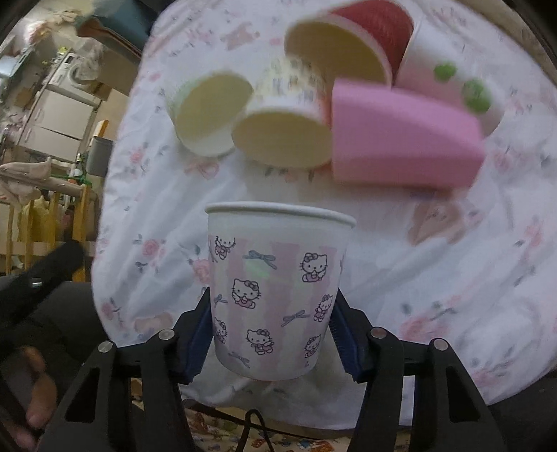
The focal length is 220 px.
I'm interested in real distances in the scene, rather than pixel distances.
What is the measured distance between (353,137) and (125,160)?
10.87 inches

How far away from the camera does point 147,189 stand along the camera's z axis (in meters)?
0.212

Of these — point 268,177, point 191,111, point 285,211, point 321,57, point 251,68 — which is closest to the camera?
point 285,211

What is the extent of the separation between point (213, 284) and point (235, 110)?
0.140 meters

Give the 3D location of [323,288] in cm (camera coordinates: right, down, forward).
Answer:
(1.8, 2.4, 8.2)

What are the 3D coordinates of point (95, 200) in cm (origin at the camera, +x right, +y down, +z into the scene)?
(-128.0, -19.4, 116.2)

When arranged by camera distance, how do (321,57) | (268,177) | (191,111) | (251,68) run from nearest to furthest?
(321,57)
(191,111)
(268,177)
(251,68)

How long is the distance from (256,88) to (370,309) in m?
0.162

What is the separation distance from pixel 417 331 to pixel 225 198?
17.4 cm

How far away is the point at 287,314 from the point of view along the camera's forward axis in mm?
78

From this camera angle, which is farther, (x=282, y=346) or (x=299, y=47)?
(x=299, y=47)

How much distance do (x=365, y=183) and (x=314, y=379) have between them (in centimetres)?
14.0

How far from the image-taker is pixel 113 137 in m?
1.231

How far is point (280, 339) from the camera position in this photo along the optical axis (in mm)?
79

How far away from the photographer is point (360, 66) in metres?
0.107

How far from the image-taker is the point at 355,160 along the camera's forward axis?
0.109 m

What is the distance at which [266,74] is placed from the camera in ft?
0.424

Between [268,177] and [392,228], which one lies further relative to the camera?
[268,177]

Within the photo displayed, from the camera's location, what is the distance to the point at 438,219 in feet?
0.393

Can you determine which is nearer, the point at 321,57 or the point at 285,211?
the point at 285,211

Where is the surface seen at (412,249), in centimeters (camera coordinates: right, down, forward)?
(8.6, 1.4, 12.3)

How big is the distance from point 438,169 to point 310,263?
93 millimetres

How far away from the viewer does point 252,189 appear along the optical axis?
17.6cm
